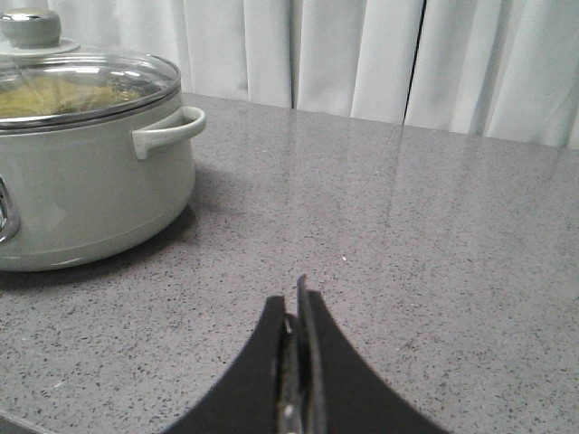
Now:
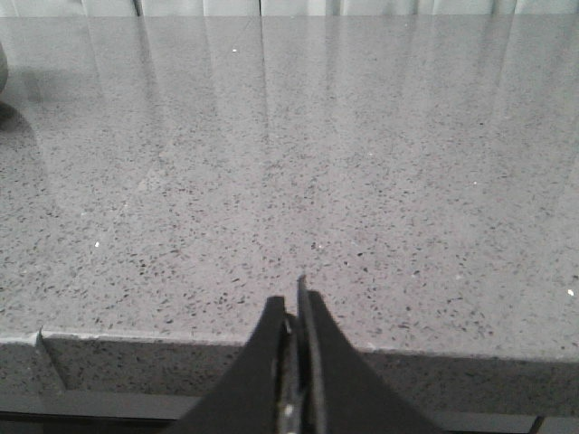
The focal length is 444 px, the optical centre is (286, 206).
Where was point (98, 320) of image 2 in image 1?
out of view
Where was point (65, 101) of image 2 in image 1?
[231, 215]
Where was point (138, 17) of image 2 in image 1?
[292, 111]
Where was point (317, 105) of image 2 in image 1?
[452, 268]
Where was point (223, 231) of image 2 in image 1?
hidden
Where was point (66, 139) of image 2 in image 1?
[232, 265]
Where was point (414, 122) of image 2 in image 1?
[551, 317]
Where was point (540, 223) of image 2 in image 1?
out of view
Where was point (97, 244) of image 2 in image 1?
hidden
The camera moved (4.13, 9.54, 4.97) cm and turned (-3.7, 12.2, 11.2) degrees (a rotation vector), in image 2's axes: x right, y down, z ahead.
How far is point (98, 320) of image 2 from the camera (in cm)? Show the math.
Match in image 1: out of view, so can't triangulate
Depth ≈ 19.4 cm
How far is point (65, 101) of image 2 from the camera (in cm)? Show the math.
Match in image 1: (231, 215)
Lens distortion: small
Corrected for the turn = (231, 215) rotated by (3.7, -12.2, -11.2) degrees = (132, 207)
Disparity in y = 207 - 101 = 106 px
Pixels from centre = 207 - 206 = 1 px
Depth = (focal length × move down - pixels from centre × move ahead) / disparity = (444 × 9.54 - 1 × 4.97) / 106 = (4235.76 - 4.97) / 106 = 4230.79 / 106 = 39.9 cm
